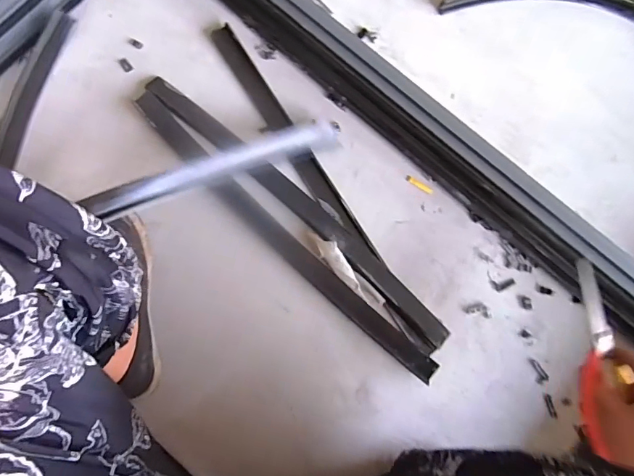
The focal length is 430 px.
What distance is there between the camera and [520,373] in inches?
23.15

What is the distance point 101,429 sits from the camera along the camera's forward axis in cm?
29.5

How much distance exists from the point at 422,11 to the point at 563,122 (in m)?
0.266

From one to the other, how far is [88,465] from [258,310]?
1.100 feet

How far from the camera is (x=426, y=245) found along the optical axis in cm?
60.7

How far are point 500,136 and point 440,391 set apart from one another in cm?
36.3

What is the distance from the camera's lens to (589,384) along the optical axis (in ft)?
1.403

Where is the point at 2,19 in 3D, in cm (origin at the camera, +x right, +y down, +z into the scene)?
(-43.3, -30.2, 57.8)

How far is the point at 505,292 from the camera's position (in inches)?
23.56

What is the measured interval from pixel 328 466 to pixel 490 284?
32.0 centimetres

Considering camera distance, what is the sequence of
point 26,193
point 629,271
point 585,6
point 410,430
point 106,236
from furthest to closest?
point 585,6 > point 410,430 > point 629,271 > point 106,236 > point 26,193

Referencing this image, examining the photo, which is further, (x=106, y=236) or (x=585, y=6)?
(x=585, y=6)

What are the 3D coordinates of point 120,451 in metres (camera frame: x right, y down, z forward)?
(-0.137, 0.148, 0.314)

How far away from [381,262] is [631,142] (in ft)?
1.325

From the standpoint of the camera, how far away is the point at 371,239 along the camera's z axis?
0.608 meters

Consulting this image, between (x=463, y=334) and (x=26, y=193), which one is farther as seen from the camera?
(x=463, y=334)

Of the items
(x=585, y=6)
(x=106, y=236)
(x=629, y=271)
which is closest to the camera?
(x=106, y=236)

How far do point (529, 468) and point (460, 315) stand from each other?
34.9 cm

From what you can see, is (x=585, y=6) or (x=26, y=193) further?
(x=585, y=6)

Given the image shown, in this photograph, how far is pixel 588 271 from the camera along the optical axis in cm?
48.4

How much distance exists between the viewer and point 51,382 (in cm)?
24.7

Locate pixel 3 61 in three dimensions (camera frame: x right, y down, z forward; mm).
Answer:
(-446, -253, 601)

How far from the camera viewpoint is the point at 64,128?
1.994 feet
